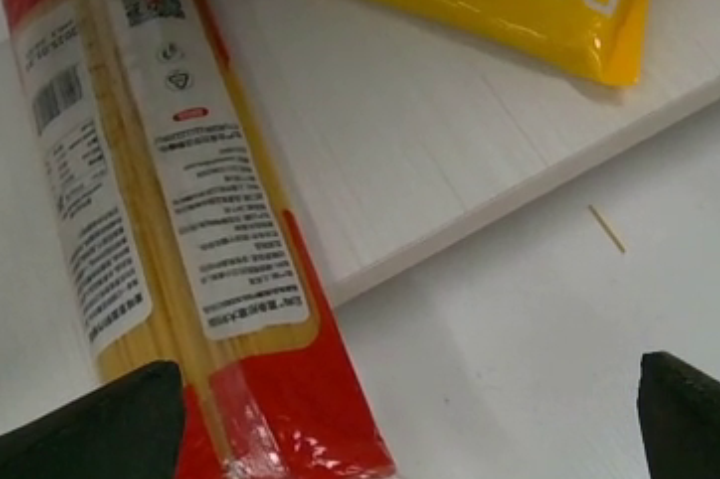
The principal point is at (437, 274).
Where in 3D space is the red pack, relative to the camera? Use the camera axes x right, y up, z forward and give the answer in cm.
(-9.5, 2.2, 27.4)

